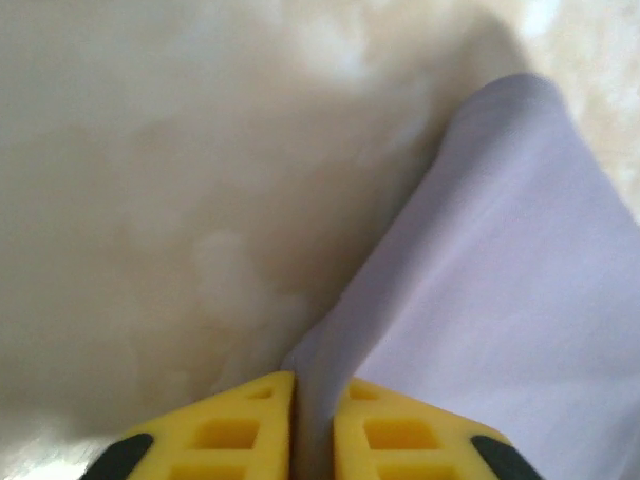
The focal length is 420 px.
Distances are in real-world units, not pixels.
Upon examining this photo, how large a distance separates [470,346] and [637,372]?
15.9cm

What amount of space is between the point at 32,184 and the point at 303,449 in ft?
0.218

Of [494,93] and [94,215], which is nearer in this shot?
[94,215]

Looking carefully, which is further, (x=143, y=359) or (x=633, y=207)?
(x=633, y=207)

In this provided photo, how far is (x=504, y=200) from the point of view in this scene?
13.4 cm

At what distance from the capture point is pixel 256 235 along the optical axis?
0.304 feet

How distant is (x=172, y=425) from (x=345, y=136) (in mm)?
71

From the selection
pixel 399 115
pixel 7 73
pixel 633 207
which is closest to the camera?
pixel 7 73

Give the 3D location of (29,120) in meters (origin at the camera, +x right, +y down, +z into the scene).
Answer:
(-0.047, -0.019, 0.065)

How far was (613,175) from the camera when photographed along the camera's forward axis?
0.183 m

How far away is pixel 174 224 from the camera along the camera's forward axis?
3.23 inches

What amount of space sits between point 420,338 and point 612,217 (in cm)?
11.4

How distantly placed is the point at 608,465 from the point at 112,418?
287 millimetres

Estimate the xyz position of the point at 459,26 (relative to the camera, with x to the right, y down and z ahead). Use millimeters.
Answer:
(38, -57, 112)

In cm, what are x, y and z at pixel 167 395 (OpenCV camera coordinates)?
(-3.3, 3.4, 9.0)

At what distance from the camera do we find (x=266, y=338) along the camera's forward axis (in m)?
0.101

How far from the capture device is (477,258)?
0.133 m

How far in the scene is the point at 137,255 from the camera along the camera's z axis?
0.079 meters

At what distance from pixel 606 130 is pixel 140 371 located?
0.623 ft

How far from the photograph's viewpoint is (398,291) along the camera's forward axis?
0.113 meters

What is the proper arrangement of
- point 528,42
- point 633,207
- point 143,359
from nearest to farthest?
point 143,359
point 528,42
point 633,207

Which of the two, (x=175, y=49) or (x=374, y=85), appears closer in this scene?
(x=175, y=49)

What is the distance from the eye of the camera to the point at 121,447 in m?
0.060
